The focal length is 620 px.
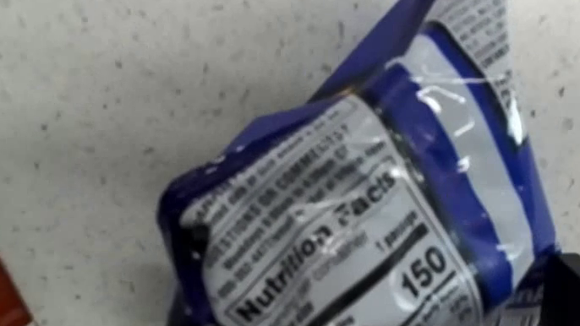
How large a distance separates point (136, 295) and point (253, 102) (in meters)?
0.08

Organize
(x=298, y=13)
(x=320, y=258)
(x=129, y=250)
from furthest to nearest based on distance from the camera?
(x=129, y=250)
(x=298, y=13)
(x=320, y=258)

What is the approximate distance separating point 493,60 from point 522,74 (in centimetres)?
6.2

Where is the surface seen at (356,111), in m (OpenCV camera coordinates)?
(0.013, -0.010, 0.122)

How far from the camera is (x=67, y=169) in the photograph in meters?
0.19

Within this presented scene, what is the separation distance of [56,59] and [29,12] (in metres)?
0.01

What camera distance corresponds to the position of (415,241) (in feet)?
0.41

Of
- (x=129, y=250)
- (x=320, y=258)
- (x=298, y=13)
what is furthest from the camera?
(x=129, y=250)

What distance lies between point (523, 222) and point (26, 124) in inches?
5.61

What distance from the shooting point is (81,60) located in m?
0.18

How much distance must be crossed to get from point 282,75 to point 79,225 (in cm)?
8.2

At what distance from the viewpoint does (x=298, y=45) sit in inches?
7.12

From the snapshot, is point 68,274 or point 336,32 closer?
point 336,32

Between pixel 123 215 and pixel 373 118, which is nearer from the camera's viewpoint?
pixel 373 118

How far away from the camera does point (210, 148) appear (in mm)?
190

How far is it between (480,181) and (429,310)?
0.094 ft

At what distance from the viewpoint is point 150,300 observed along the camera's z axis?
206 mm

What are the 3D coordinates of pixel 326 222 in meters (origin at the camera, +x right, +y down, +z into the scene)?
(0.007, 0.012, 0.122)

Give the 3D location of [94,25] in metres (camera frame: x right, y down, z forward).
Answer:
(-0.056, -0.039, 0.178)

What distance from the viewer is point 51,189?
7.60 inches

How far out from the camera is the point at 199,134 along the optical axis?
0.618 ft

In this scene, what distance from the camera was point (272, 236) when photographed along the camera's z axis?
0.12 meters

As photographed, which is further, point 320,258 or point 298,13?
point 298,13
